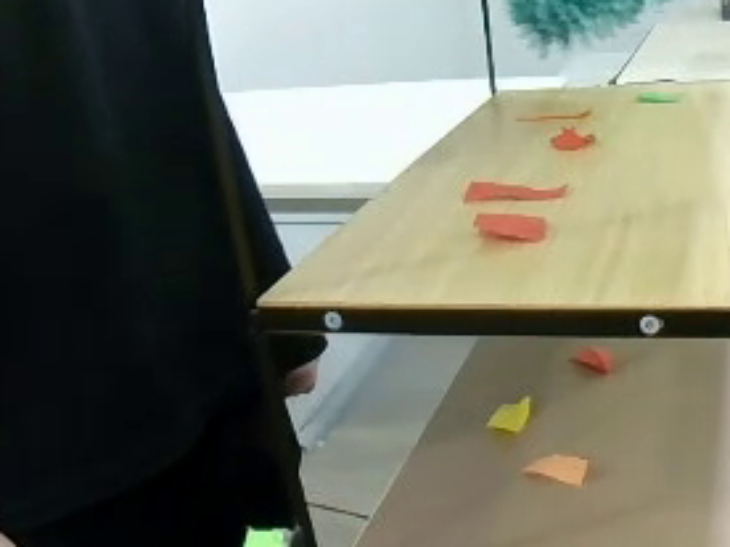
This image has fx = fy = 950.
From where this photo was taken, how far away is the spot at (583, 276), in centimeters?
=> 37.2
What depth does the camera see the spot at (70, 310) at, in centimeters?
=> 54.9
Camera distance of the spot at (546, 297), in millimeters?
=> 360
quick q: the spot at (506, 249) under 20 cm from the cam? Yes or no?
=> no
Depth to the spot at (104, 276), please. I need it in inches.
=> 22.2
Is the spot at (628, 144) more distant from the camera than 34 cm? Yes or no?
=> yes
